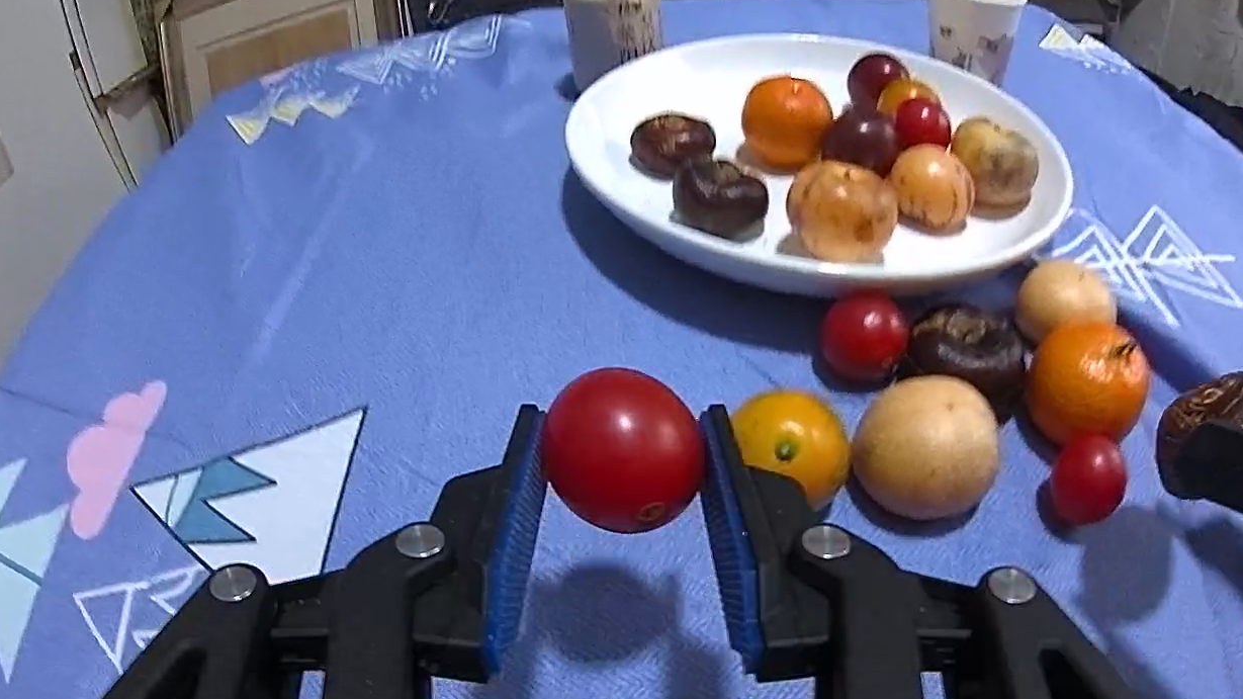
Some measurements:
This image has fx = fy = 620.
Jaw opening for the red tomato at pixel (625, 451)? No need to be exact.

Something like 30 millimetres.

The drink can at pixel (612, 21) — depth? No need to be exact.

I'd estimate 367 millimetres.

At what distance from the camera does the orange at pixel (1085, 380) appear? No need to be exact.

151 millimetres, roughly.

Which lies at the greater depth: the red tomato at pixel (625, 451) or the paper cup at pixel (974, 26)?

The paper cup is further away.

